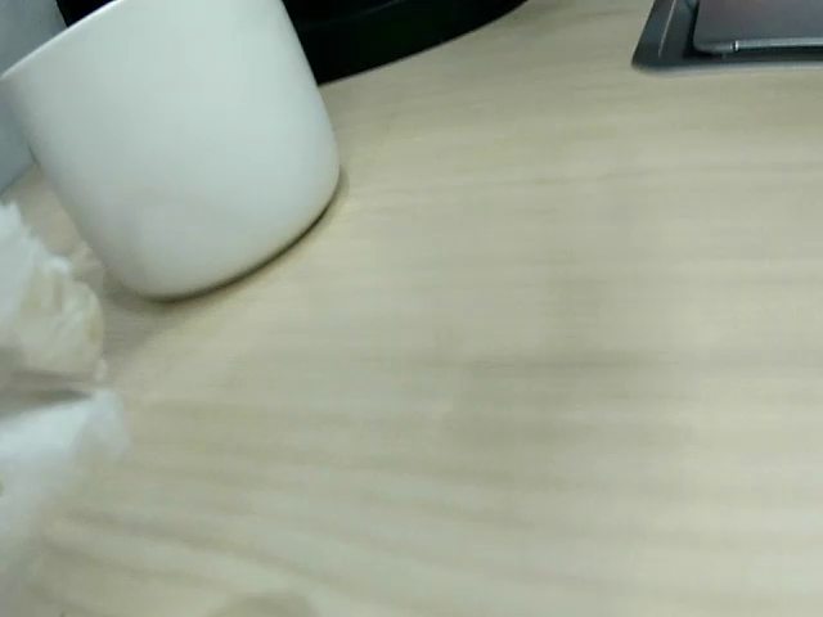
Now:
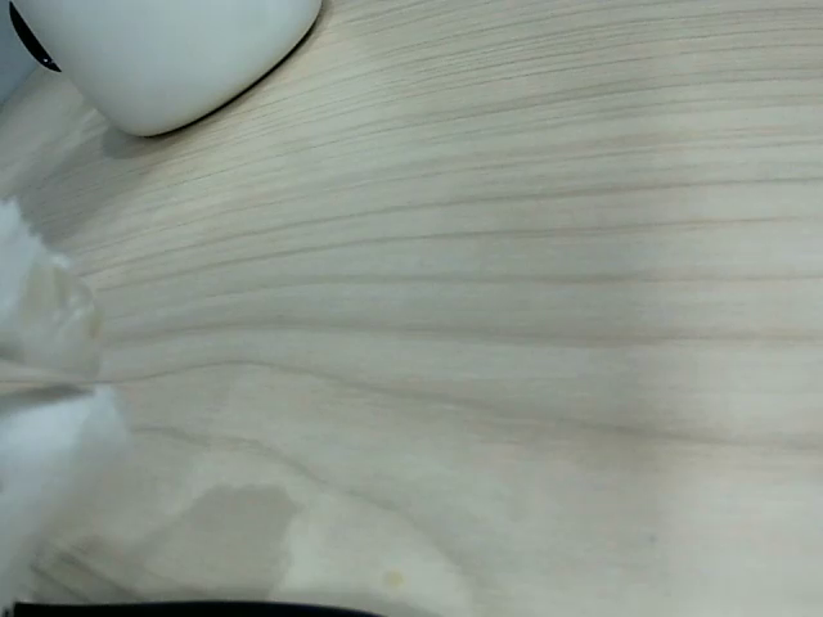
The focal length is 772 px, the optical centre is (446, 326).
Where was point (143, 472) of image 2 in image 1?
out of view
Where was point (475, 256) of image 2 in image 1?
[459, 540]
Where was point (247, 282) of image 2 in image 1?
[234, 507]
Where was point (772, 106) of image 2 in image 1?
[784, 401]
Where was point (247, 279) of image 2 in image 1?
[234, 504]
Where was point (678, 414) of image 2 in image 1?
out of view
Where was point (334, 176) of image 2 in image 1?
[330, 407]
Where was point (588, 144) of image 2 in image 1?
[589, 428]
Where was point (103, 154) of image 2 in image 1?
[105, 295]
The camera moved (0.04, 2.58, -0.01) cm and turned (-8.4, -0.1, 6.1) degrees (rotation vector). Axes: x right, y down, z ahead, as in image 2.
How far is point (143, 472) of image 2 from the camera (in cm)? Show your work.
Same point in image 1: out of view, so can't triangulate
Depth by eye ≈ 11.8 cm
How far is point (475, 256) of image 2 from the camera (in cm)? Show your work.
Same point in image 1: (459, 540)
Lens distortion: too large to triangulate
Depth by eye ≈ 11.5 cm
